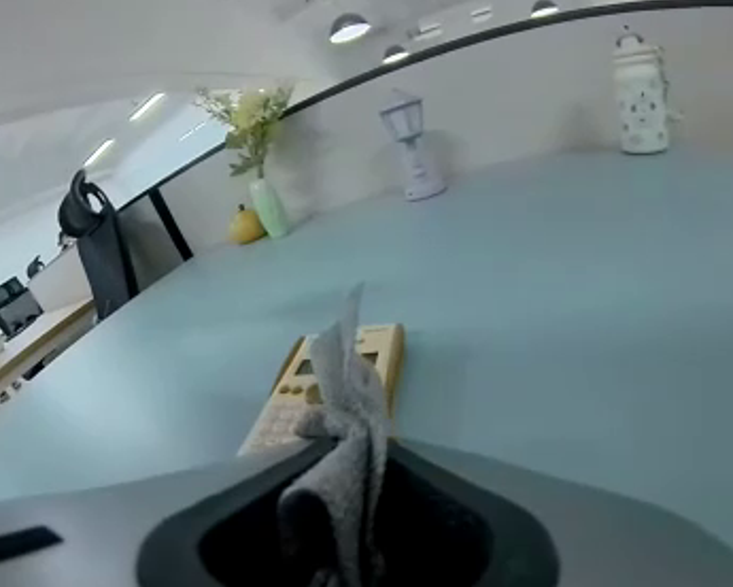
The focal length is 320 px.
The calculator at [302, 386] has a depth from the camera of 18.2cm.
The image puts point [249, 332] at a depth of 30.8cm.
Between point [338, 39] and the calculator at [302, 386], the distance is 416.7cm.
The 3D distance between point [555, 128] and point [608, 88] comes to 12.3cm.
